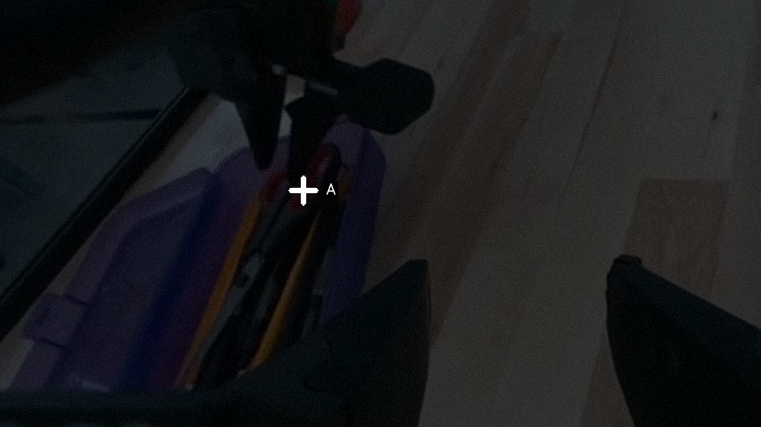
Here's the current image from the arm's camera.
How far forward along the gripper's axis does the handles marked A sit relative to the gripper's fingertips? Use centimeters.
~27.7 cm.
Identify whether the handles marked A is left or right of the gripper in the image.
Left.
